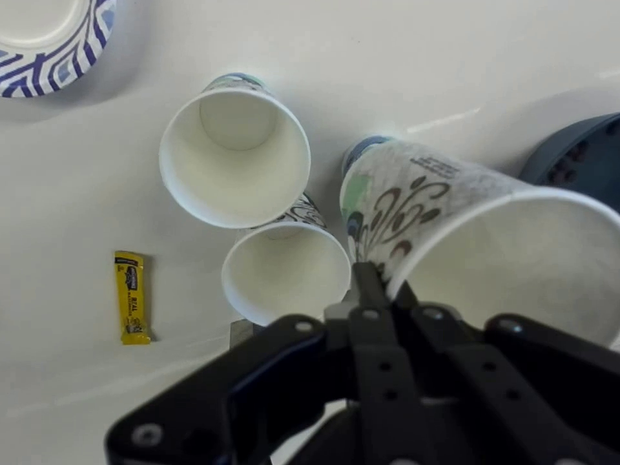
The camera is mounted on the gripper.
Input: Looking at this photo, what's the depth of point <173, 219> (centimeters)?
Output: Roughly 41.1 centimeters
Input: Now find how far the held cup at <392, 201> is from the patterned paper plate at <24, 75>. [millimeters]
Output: Roughly 282 millimeters
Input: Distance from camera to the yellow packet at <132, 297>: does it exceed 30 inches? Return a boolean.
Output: False
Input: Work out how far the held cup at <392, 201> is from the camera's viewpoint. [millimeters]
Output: Roughly 170 millimeters
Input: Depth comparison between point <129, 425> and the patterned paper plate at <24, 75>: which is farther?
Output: The patterned paper plate at <24, 75>
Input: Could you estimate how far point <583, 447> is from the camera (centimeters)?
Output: Roughly 7.6 centimeters
